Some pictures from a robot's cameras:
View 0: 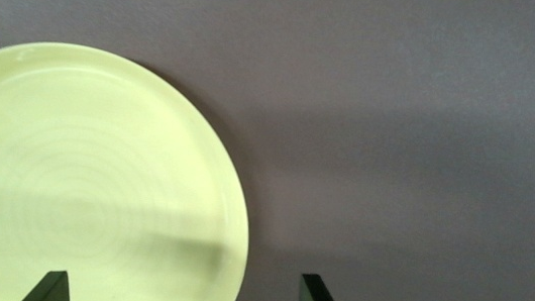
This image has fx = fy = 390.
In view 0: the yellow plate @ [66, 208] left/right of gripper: Left.
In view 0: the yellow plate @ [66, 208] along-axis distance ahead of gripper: 5 centimeters.
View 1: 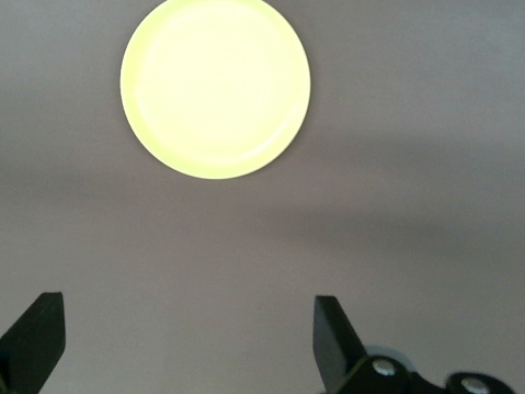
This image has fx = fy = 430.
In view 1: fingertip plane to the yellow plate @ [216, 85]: 28 centimeters.
